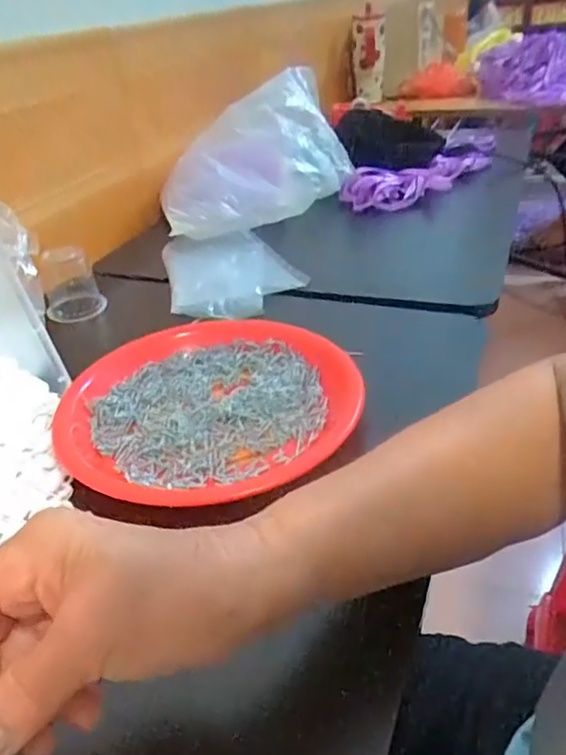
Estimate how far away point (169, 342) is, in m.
0.458
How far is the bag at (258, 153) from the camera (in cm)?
82.3
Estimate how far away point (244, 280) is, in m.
0.684
